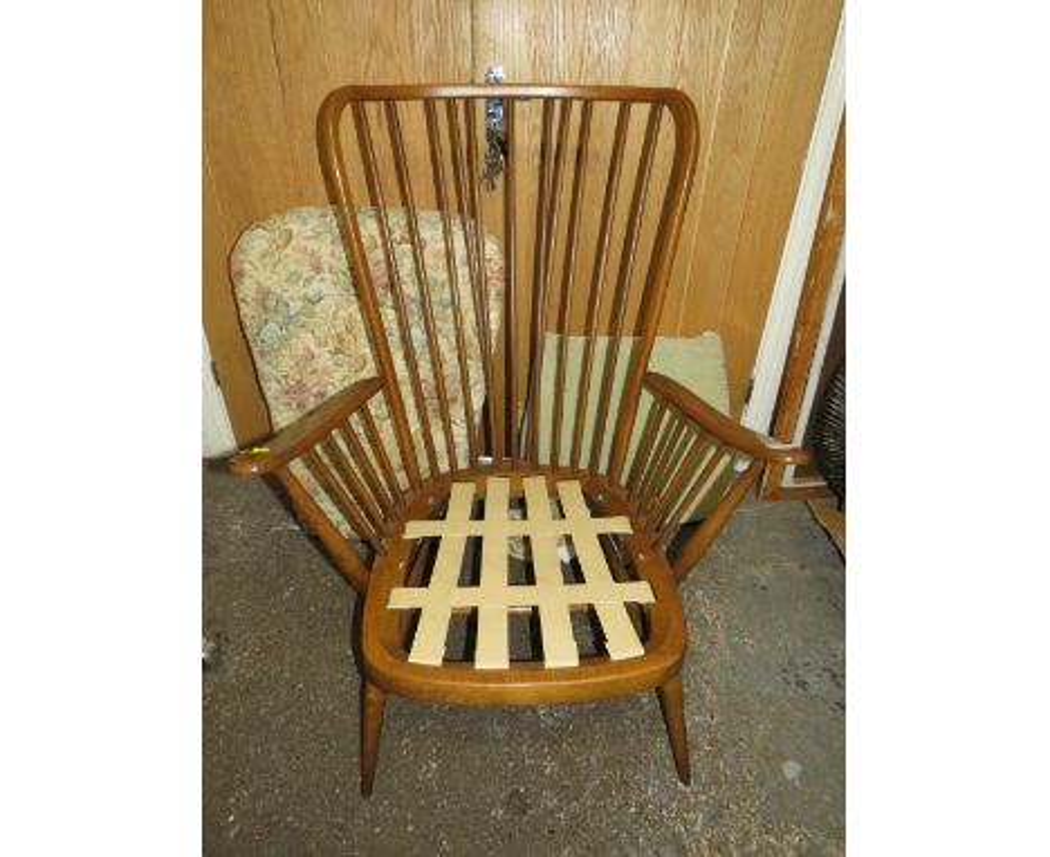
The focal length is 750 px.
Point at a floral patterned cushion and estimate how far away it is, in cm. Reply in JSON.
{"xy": [335, 326], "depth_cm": 125.0}
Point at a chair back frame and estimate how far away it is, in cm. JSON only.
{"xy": [537, 274], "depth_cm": 107.3}
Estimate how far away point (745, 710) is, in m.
1.15
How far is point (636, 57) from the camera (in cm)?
113.1
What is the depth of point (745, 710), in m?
1.15
